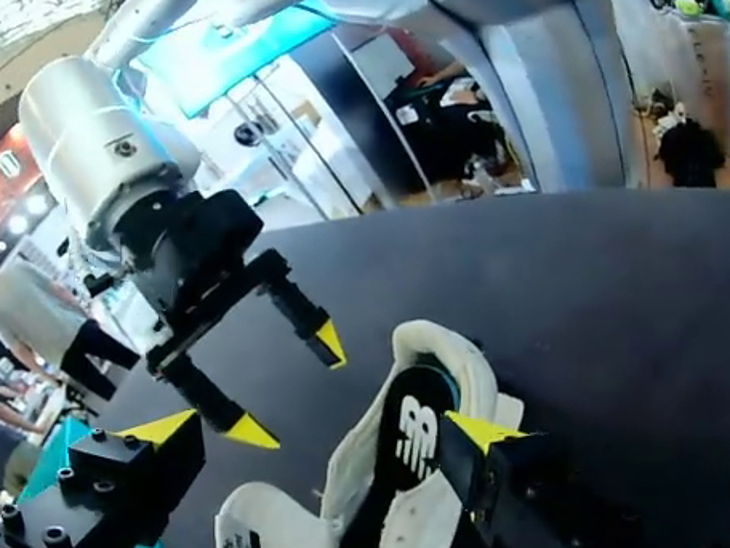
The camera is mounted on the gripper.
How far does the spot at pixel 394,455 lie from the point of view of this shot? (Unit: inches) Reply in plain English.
The spot at pixel 394,455 lies at roughly 8.1 in from the camera.
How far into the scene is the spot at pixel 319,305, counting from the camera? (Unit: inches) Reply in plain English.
The camera is separated from the spot at pixel 319,305 by 19.9 in.
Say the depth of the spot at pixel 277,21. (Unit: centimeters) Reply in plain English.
The range from the camera to the spot at pixel 277,21 is 116.8 cm.
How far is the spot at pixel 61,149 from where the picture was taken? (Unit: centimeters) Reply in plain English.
The spot at pixel 61,149 is at a depth of 15.7 cm.
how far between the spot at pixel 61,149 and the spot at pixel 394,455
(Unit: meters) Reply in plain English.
The direct distance between the spot at pixel 61,149 and the spot at pixel 394,455 works out to 0.324 m.
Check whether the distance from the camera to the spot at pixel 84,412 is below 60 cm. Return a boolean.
false
